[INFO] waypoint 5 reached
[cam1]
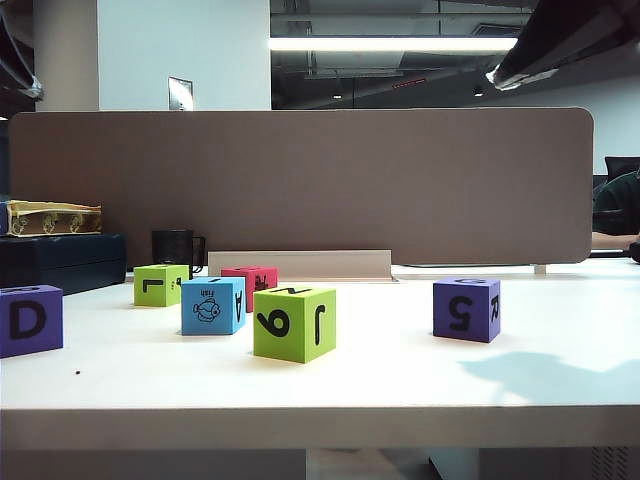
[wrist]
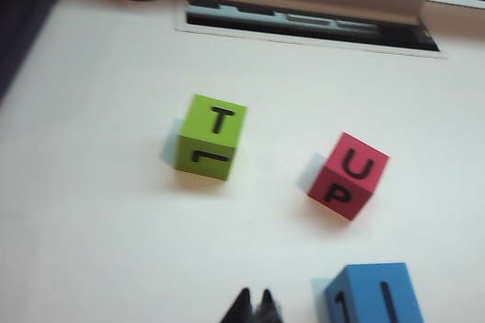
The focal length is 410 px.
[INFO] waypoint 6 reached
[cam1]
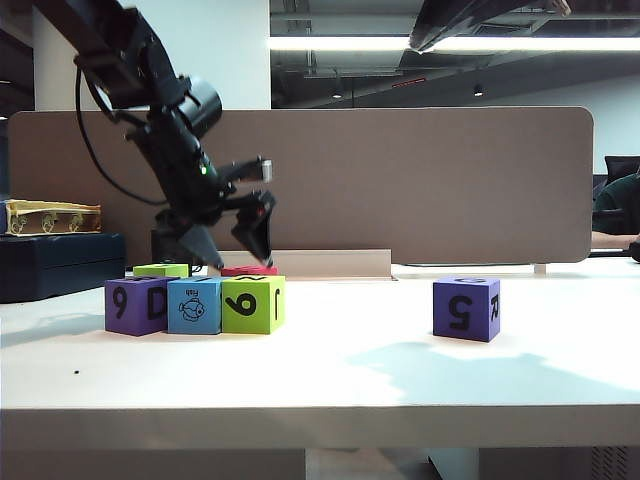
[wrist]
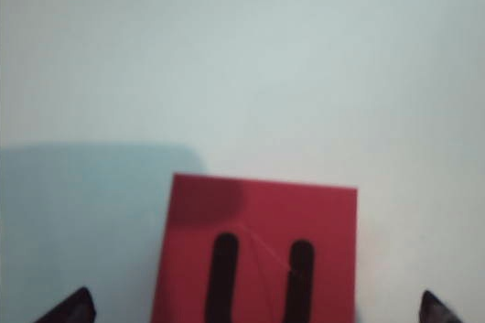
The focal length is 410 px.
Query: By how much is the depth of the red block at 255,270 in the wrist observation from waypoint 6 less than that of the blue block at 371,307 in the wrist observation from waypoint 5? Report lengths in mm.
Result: 187 millimeters
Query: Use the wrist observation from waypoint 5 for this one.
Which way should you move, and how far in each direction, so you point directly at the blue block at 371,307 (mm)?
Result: right: 62 millimeters / down: 165 millimeters
